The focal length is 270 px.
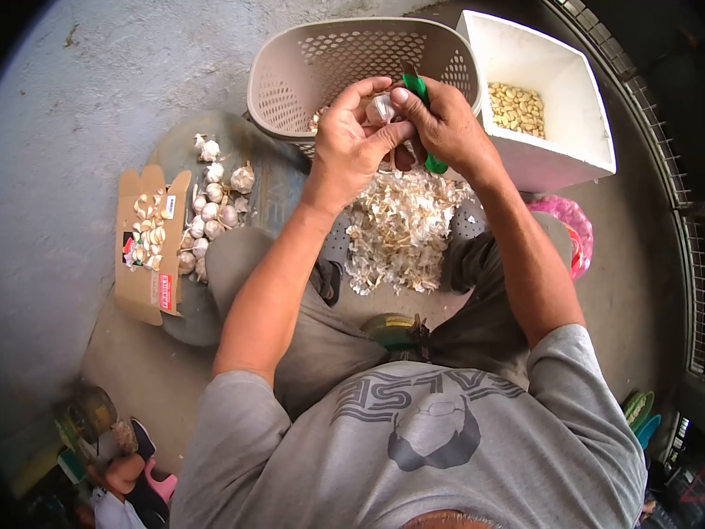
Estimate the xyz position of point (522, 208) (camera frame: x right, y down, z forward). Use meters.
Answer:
(0.181, -0.062, 0.245)

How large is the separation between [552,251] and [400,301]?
2.021ft

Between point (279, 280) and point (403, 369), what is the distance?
8.83 inches

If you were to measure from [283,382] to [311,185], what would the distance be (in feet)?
0.98

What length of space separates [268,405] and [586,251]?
3.183 feet

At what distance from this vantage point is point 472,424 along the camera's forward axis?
0.22 meters

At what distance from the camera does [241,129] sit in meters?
0.53

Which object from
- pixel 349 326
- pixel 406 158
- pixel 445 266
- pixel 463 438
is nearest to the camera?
pixel 463 438

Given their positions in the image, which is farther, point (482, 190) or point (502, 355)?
point (502, 355)

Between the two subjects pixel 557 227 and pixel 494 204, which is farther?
pixel 557 227

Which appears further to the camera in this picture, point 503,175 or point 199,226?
point 199,226

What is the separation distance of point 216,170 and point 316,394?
49.1 cm

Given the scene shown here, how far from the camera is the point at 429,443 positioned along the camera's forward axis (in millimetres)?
212

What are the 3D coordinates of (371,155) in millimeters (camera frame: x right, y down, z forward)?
(17, -104, 242)

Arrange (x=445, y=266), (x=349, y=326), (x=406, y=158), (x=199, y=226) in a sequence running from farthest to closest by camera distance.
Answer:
(x=445, y=266) → (x=199, y=226) → (x=349, y=326) → (x=406, y=158)

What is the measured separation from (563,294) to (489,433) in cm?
18.2

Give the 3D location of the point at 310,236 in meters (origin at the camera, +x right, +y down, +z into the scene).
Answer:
(-0.044, -0.029, 0.285)

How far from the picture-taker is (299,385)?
0.39 m

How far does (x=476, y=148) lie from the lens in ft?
0.73

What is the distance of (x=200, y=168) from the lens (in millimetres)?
539

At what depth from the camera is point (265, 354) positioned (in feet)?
1.02

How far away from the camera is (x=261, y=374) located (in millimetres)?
314

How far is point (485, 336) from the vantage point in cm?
36.5
